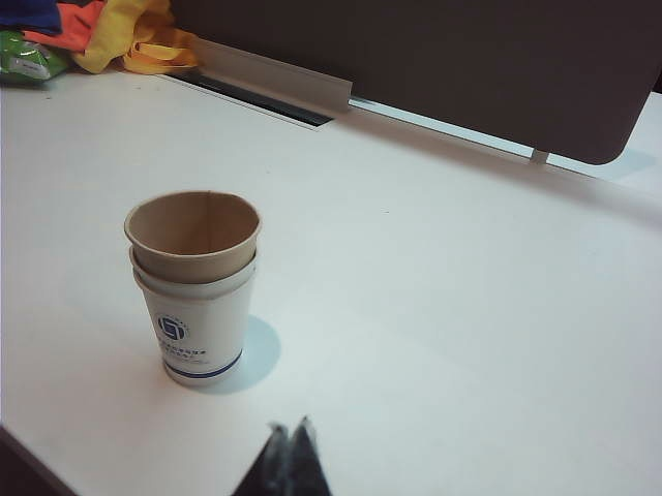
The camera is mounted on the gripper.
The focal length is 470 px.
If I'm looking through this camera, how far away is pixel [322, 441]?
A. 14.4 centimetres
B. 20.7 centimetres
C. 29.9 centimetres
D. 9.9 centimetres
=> C.
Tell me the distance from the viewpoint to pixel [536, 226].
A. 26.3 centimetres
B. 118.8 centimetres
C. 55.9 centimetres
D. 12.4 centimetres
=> C.
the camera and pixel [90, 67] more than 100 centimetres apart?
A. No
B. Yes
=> A.
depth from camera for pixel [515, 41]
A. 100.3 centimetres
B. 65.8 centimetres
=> B.
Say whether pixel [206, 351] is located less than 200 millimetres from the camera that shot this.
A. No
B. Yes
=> A.
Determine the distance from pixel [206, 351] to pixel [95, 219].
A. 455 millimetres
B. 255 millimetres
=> B.
